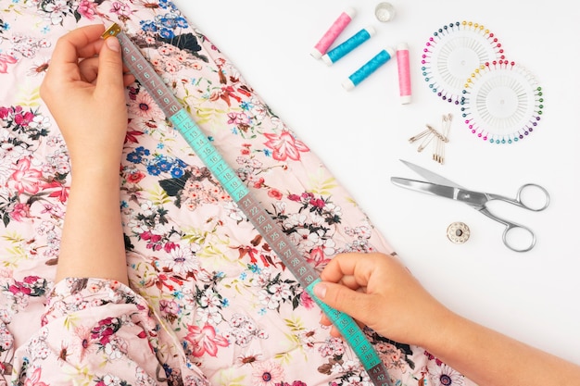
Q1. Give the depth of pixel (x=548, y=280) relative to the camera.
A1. approx. 28.6 in

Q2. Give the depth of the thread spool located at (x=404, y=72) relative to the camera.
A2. approx. 28.5 in

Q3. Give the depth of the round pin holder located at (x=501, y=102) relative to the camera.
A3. approx. 28.8 in

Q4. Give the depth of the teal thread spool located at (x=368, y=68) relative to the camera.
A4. approx. 28.7 in

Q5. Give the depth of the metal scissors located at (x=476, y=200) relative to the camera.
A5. approx. 28.2 in

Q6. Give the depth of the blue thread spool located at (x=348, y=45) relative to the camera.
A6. approx. 28.8 in

